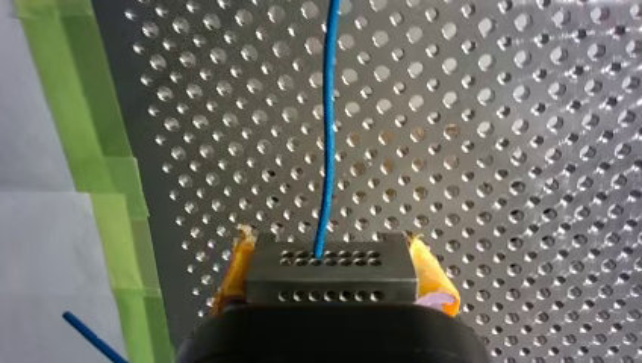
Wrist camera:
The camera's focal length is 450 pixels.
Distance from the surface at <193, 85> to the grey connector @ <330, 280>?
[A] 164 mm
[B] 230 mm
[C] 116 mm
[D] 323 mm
B

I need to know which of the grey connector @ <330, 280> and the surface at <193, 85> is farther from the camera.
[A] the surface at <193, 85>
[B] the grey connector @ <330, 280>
A

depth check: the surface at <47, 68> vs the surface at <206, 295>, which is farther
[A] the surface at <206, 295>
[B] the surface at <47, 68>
A

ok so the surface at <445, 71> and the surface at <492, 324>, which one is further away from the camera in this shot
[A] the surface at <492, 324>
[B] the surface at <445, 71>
A

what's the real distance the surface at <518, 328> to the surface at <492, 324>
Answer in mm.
18 mm

